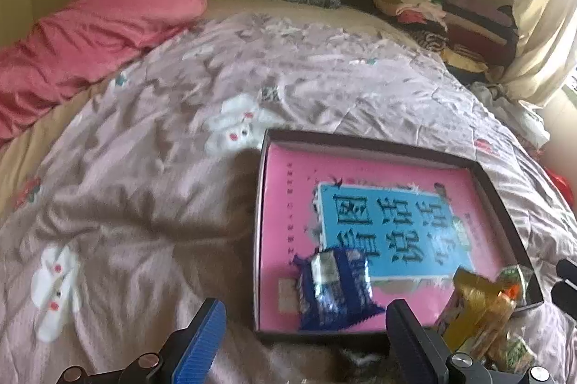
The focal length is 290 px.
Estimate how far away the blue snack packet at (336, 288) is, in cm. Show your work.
Physical span ≈ 5.6 cm
Edge pixels: (299, 297), (369, 281)
Apparent span = √((369 − 299)² + (297 − 281)²) = 72 px
Depth = focal length × physical span / apparent span = 290 × 5.6 / 72 = 22.6 cm
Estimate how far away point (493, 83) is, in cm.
130.8
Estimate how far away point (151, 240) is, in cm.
23.4
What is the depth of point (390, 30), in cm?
111.1
